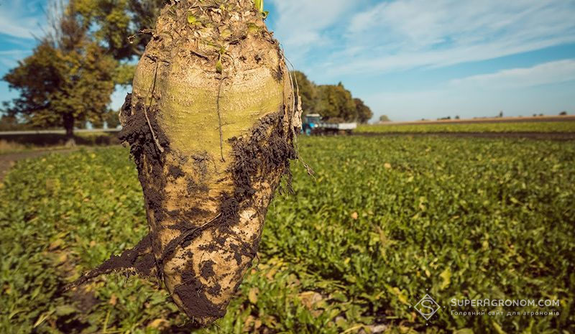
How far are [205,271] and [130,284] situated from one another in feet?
7.84

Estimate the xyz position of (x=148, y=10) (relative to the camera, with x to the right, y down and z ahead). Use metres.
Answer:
(-9.45, -10.65, 20.50)

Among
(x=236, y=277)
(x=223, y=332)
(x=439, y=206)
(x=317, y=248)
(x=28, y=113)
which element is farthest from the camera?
(x=28, y=113)

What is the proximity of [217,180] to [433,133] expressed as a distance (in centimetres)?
4166

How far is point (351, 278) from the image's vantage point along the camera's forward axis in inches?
135

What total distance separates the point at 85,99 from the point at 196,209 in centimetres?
2730

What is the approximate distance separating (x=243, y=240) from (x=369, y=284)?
2.41 metres

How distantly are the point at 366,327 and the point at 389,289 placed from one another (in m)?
0.49

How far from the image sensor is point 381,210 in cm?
568

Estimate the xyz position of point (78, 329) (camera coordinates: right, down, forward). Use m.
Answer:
(-1.85, 1.44, 2.67)

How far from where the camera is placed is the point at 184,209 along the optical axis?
1.24 meters

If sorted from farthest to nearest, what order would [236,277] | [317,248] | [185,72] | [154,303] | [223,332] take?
1. [317,248]
2. [154,303]
3. [223,332]
4. [236,277]
5. [185,72]

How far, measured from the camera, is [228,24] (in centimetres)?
115

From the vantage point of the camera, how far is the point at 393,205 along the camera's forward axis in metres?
5.70

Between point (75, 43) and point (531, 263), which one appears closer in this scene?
point (531, 263)

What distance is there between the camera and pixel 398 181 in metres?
7.72

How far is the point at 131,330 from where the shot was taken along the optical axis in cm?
249

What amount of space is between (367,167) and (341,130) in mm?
22367

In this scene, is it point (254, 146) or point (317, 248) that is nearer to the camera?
point (254, 146)

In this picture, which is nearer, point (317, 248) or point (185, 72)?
point (185, 72)

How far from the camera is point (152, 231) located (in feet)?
4.54

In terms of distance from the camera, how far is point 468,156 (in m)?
12.8

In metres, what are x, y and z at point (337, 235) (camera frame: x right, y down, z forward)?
(0.71, 0.98, 4.29)
